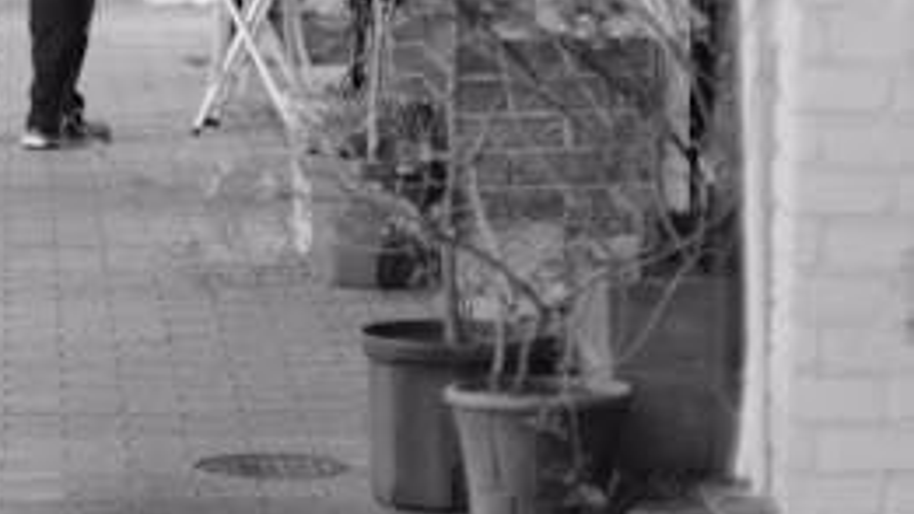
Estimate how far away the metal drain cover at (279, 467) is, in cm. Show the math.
Edges: (194, 468), (346, 468)
Physical span ≈ 28.2 cm
Span in the image = 346 − 194 = 152 px
Focal length ≈ 4770 px
Depth = focal length × physical span / span in the image = 4770 × 28.2 / 152 = 885.0 cm
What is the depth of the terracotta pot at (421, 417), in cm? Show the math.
Edges: (421, 317), (421, 513)
Physical span ≈ 34.7 cm
Span in the image = 513 − 317 = 196 px
Depth = focal length × physical span / span in the image = 4770 × 34.7 / 196 = 844.5 cm
